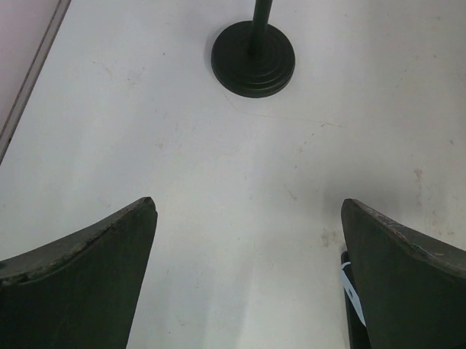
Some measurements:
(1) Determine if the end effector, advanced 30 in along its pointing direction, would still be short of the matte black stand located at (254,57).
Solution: no
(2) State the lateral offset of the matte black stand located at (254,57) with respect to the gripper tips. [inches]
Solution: Around 0.3 in right.
